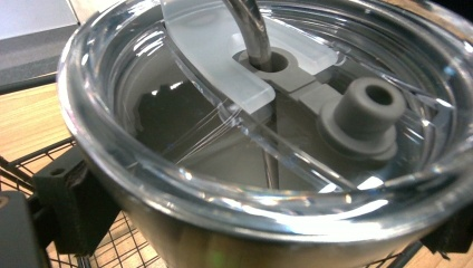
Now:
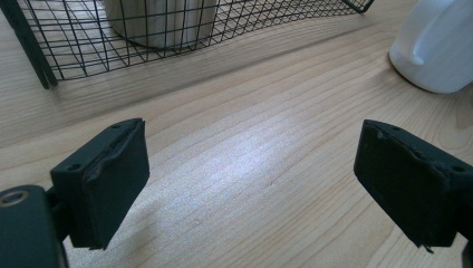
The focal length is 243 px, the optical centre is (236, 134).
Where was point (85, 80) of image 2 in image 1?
out of view
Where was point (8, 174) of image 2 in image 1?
out of view
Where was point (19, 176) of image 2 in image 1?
out of view
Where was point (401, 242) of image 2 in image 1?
out of view
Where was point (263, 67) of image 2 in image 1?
out of view
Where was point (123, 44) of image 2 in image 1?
out of view
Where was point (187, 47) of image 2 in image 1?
out of view
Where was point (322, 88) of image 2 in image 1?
out of view
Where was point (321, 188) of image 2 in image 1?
out of view
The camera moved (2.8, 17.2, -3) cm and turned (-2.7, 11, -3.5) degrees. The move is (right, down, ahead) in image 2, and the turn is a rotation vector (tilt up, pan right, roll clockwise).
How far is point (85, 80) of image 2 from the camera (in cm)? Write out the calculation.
In image 1: out of view, so can't triangulate
Depth by eye: about 15.9 cm
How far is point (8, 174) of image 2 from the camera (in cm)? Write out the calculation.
In image 1: out of view, so can't triangulate
Depth by eye: about 11.8 cm
